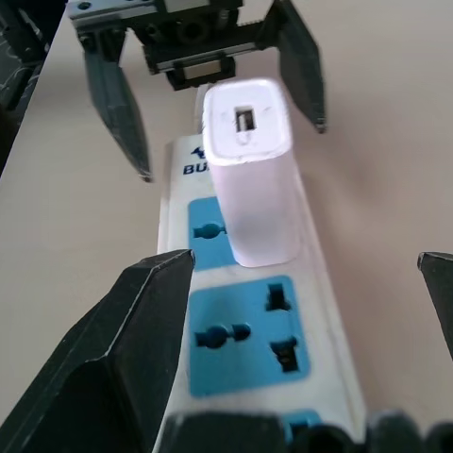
Would a finger opening of 1 centimetre be too small for the white charger? (Y/N) Y
Which vertical direction in the image is the white charger from the power strip? Answer up or down. up
